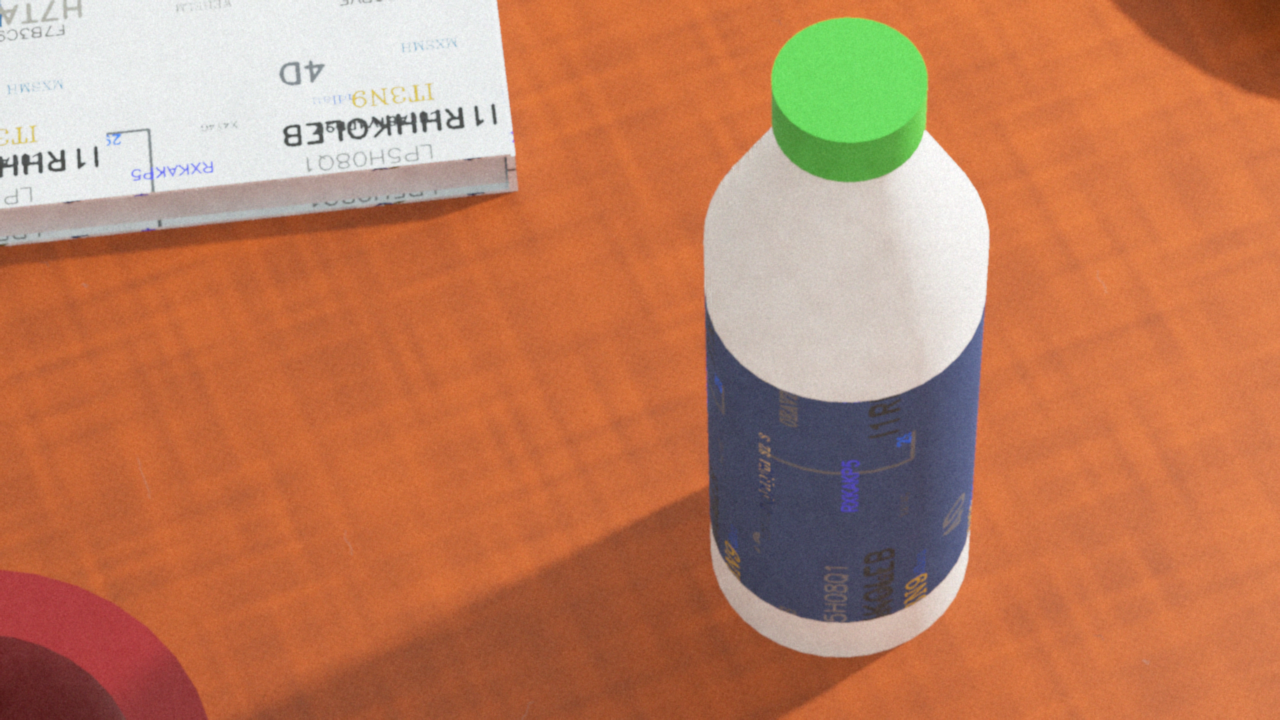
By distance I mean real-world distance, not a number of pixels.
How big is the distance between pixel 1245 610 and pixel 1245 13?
0.167 meters

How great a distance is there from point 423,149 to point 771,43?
0.093 m

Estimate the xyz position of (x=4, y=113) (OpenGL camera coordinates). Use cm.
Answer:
(-14.9, 5.8, -107.3)

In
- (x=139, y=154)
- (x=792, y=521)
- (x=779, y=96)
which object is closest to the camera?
(x=779, y=96)

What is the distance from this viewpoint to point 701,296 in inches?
41.62

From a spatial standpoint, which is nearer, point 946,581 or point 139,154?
point 946,581

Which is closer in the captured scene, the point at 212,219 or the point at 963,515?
the point at 963,515

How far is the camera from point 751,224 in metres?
0.901

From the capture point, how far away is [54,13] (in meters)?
1.089

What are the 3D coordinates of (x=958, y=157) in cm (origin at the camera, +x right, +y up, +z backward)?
(7.5, 4.8, -107.7)

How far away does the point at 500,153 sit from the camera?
1063mm

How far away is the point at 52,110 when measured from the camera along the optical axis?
3.520 feet

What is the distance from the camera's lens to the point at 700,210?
3.512ft

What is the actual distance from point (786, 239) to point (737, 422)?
0.203 feet

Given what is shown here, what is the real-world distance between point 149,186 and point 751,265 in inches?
8.21

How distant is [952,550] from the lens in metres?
0.990

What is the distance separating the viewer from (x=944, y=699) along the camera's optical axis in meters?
0.996

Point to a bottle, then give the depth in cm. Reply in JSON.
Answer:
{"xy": [843, 352], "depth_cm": 90.3}
